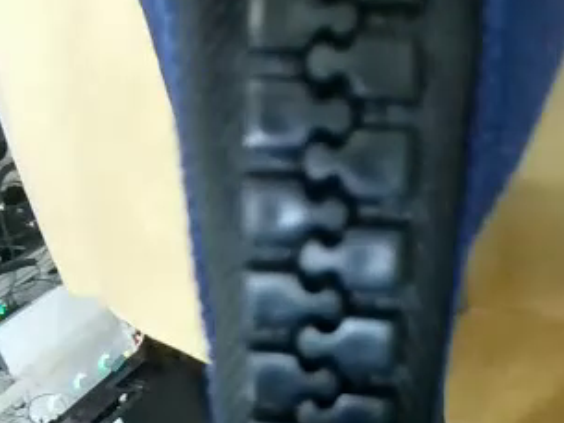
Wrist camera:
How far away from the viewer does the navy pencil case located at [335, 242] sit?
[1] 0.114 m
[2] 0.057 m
2
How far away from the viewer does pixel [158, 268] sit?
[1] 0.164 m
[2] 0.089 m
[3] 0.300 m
3
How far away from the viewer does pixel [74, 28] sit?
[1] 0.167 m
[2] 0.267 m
2
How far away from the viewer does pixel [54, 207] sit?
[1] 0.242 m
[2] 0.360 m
2
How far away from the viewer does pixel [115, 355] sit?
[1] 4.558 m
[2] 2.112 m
2
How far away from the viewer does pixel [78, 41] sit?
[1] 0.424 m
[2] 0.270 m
2
